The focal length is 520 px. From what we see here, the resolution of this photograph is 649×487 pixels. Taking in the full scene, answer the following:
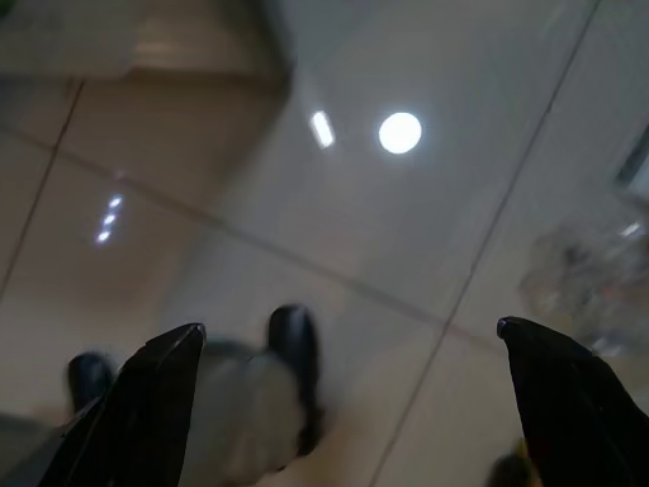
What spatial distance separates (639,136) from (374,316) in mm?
378

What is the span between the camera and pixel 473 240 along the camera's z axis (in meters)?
0.639

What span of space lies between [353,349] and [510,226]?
0.248 m

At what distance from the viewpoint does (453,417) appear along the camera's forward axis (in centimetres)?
65.8

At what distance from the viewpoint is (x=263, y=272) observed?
0.655 m

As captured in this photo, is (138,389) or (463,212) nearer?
(138,389)

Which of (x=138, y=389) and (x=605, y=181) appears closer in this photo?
(x=138, y=389)

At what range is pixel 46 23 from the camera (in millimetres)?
292

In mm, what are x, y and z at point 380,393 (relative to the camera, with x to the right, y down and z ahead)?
(72, 192, 661)

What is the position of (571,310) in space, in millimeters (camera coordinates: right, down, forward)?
(297, 80, 629)

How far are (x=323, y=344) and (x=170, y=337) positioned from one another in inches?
22.55

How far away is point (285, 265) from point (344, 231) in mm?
86

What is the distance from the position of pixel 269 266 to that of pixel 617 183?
43.0 cm

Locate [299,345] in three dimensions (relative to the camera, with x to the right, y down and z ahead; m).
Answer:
(-0.032, 0.128, 0.654)

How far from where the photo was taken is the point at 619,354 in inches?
24.01

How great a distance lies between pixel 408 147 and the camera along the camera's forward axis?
643mm

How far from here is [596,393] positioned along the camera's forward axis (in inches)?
3.30

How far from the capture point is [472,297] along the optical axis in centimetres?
64.7

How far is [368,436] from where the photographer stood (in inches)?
26.14

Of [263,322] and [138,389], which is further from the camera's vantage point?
[263,322]

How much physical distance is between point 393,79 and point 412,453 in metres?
0.474
